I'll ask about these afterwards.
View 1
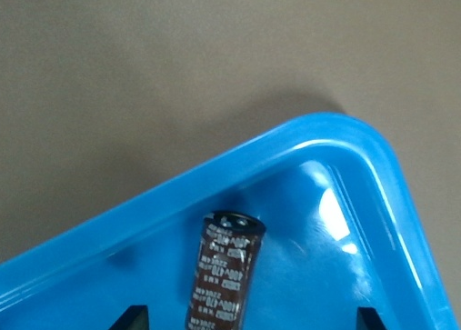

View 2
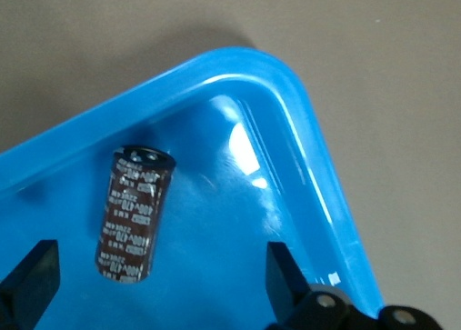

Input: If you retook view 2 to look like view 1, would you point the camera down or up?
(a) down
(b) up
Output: (b) up
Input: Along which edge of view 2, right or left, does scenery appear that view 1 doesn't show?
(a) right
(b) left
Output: (a) right
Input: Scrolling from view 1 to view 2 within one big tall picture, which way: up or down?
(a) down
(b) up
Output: (a) down
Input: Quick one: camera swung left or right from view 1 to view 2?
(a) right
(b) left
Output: (a) right
